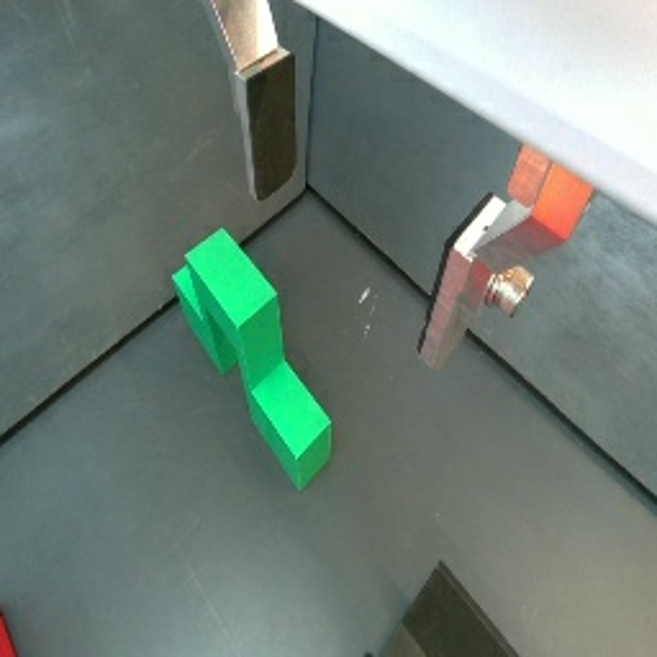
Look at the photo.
**Question:** Depth-wise, the spot at 291,75 or the spot at 370,68: which comes first? Tell me briefly.
**Answer:** The spot at 291,75 is nearer.

**Question:** In this photo, does the spot at 532,399 lie less than 500 mm from the point the shot was taken from? Yes or no?
**Answer:** yes

**Question:** Guess how far the spot at 47,455 is from the lens. Measure in mm. Tell me briefly.
**Answer:** Looks like 306 mm.

**Question:** How far does the camera sit from the spot at 404,542? Measure in mm. Tell me briefly.
**Answer:** 277 mm from the camera.

**Question:** depth from camera for the spot at 24,417
Measure in mm. Tell me briefly.
**Answer:** 311 mm.

**Question:** Where along the depth axis is the spot at 445,373, counting from the camera? Measure in mm. Tell me briefly.
**Answer:** I'd estimate 339 mm.

**Question:** Calculate the distance from the spot at 404,542 to the spot at 532,399. Measure in mm. Tell me briefly.
**Answer:** 144 mm

